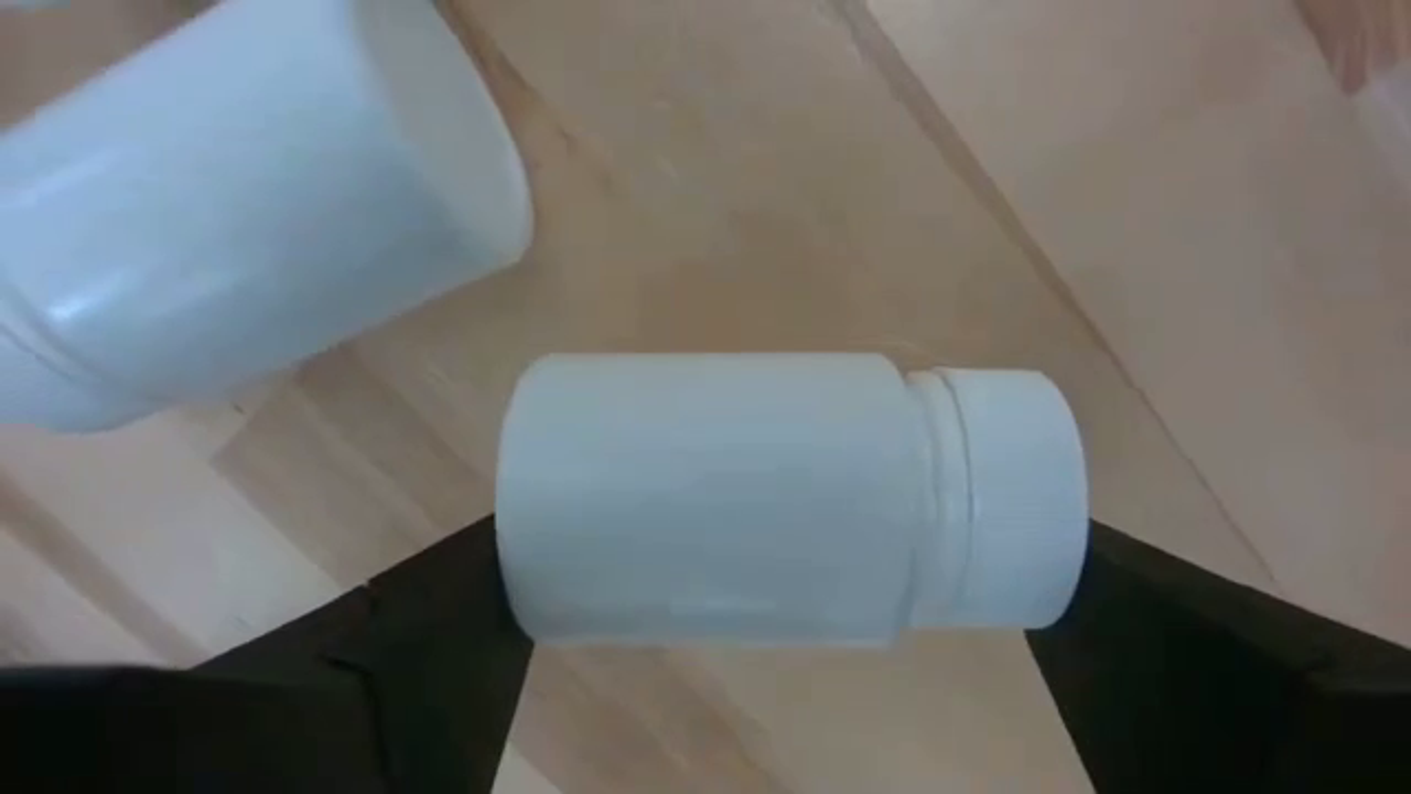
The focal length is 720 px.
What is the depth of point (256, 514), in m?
0.131
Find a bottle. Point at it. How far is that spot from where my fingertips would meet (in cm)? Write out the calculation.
Where the fingertips would meet: pixel (778, 523), depth ≈ 10.9 cm
Bottle: pixel (790, 497), depth ≈ 8.1 cm
Forward = object depth - fingertip depth = 8.1 - 10.9 = -2.8 cm
Right of the fingertips ≈ -0.1 cm
Down from the fingertips ≈ -0.8 cm
Distance = sqrt(forward^2 + right^2 + down^2) = sqrt((-2.8)^2 + (-0.1)^2 + (-0.8)^2) = 2.9 cm
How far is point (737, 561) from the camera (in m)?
0.082
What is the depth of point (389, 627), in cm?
6.6
